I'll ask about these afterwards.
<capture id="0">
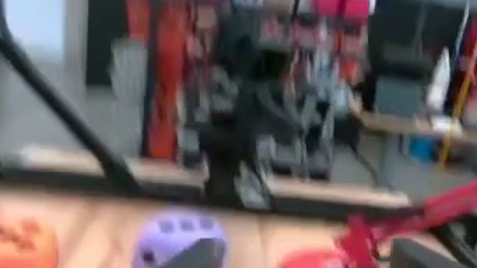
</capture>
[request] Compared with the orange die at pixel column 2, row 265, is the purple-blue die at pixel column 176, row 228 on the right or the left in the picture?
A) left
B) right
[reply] B
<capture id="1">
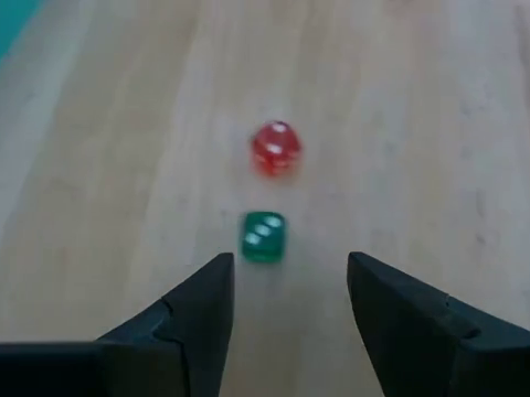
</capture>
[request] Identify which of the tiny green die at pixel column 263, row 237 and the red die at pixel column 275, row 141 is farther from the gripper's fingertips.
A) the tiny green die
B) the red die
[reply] B
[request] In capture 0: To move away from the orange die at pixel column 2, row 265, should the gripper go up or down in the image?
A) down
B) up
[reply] B
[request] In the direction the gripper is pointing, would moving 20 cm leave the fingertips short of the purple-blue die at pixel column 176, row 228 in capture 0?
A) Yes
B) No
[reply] A
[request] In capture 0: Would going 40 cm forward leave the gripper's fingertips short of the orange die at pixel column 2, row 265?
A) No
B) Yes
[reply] A
